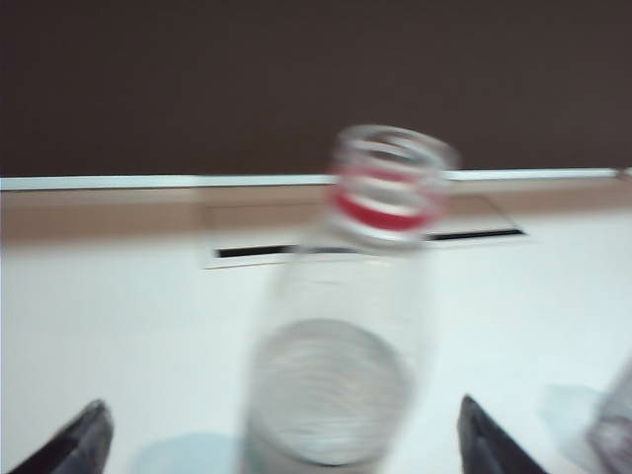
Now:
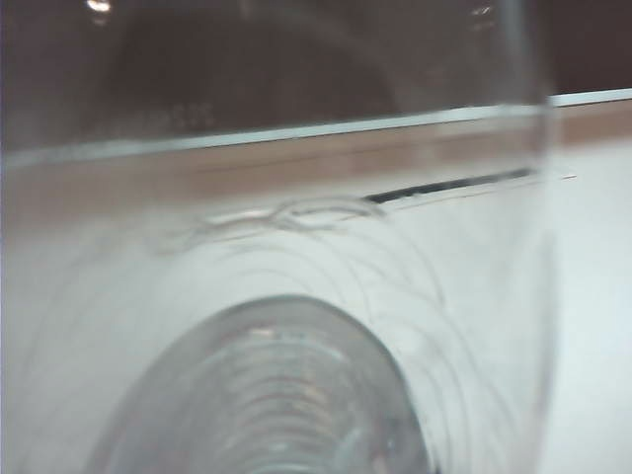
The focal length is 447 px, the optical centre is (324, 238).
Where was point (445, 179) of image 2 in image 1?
[436, 231]
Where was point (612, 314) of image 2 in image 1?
[546, 351]
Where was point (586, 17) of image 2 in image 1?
[567, 108]
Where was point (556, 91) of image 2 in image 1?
[539, 164]
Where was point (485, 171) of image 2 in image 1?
[469, 228]
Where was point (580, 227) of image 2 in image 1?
[536, 282]
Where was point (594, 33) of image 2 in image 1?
[575, 120]
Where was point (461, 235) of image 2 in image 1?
[442, 279]
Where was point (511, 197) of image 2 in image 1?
[486, 251]
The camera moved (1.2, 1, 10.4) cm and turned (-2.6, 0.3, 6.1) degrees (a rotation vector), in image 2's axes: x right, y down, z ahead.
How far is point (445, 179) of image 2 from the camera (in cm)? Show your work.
Match in image 1: (436, 231)
Lens distortion: small
With the camera's turn undone = (436, 231) rotated by (2.6, -0.3, -6.1) degrees = (431, 199)
Parallax in y = 199 − 179 = 20 px
Pixels from centre = 199 − 238 = -39 px
Depth = (focal length × move down − pixels from centre × move ahead) ÷ parallax = (447 × 1 − (-39) × 10.4) ÷ 20 = (447 − (-405.6)) ÷ 20 = 852.6 ÷ 20 = 42.6 cm
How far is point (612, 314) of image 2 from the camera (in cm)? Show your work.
Match in image 1: (546, 351)
Lens distortion: small
With the camera's turn undone = (546, 351) rotated by (2.6, -0.3, -6.1) degrees = (551, 306)
Parallax in x = 551 − 612 = -61 px
Pixels from centre = 551 − 324 = 227 px
Depth = (focal length × move right − pixels from centre × move ahead) ÷ parallax = (447 × 1.2 − 227 × 10.4) ÷ (-61) = (536.4 − 2360.8) ÷ (-61) = -1824.4 ÷ (-61) = 29.9 cm
